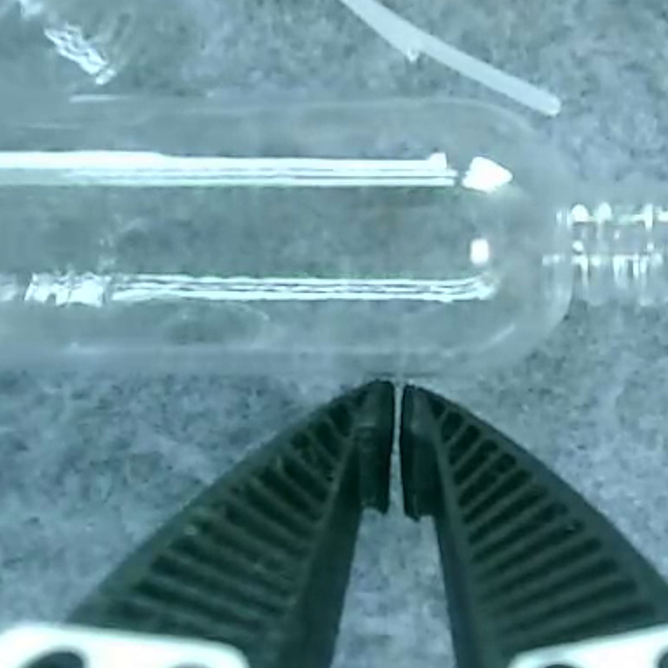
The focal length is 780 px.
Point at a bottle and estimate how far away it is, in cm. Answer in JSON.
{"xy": [91, 232], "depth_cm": 13.4}
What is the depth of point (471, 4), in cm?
14.4
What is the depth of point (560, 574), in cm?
8.8
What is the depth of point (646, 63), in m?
0.141
